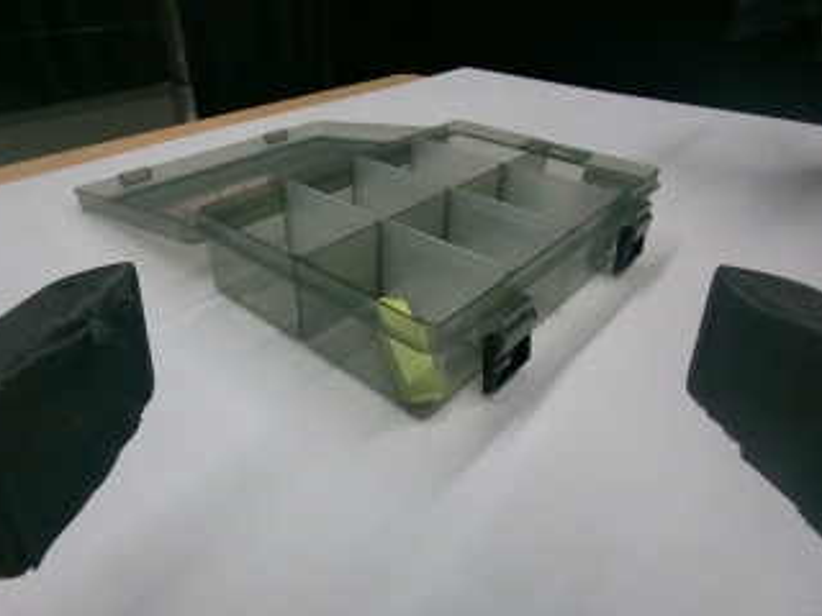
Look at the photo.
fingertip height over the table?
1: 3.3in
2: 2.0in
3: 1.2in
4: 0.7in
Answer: 1
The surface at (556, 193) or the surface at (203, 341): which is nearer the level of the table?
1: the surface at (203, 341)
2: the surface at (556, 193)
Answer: 1
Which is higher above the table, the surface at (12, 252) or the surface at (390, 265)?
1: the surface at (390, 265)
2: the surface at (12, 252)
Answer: 1
